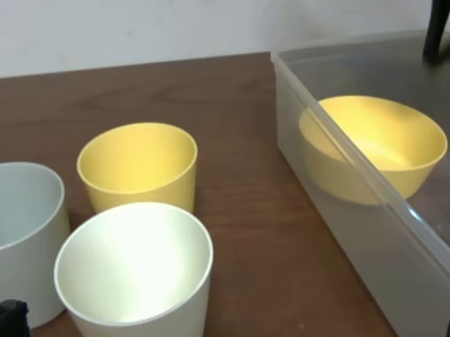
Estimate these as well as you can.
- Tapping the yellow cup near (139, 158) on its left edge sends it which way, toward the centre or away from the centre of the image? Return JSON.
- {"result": "toward the centre"}
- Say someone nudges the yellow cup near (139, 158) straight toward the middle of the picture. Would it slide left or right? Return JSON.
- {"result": "right"}
